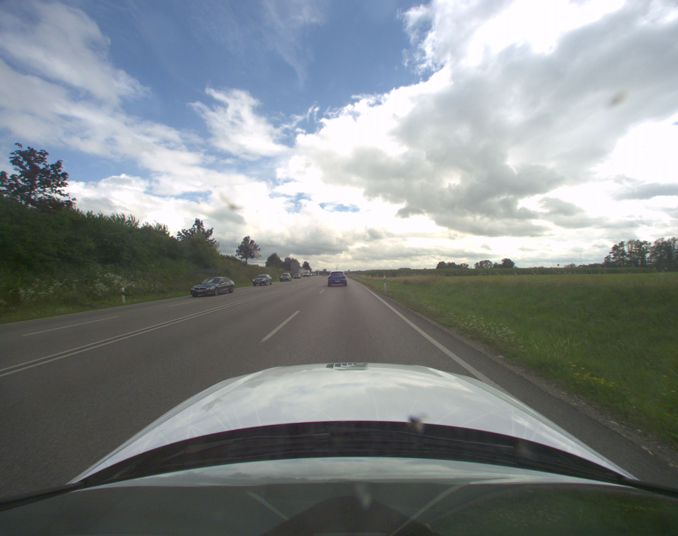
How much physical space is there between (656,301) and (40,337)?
14.8 metres

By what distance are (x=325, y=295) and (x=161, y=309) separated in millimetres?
8411

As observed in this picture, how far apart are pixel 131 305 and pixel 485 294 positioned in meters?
18.7

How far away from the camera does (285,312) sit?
30.7ft

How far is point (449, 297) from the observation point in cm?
1186

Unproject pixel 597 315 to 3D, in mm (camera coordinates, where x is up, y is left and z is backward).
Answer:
(-1073, -5615, -5624)

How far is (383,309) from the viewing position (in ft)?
30.9

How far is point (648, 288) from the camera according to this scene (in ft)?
17.5

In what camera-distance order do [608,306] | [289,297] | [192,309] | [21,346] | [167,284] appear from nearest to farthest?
[608,306] → [21,346] → [192,309] → [289,297] → [167,284]

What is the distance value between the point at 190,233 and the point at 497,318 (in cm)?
3880

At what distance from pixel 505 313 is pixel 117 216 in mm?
48037

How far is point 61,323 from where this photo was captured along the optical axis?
925 centimetres

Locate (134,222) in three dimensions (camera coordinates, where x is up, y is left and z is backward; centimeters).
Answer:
(647, 3094, -3744)

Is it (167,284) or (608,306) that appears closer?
(608,306)

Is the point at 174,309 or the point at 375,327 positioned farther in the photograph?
the point at 174,309

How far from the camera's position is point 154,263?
2721 centimetres

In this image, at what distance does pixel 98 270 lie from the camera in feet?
61.8

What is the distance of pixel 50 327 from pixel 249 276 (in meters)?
39.8

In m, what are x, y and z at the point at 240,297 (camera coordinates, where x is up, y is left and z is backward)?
(-2.07, 7.04, -17.29)

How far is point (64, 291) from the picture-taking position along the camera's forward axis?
1557 cm

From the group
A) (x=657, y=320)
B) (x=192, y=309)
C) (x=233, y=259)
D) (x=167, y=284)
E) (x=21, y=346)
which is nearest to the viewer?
(x=657, y=320)

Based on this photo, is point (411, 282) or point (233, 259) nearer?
point (411, 282)

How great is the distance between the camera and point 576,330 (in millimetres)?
5462
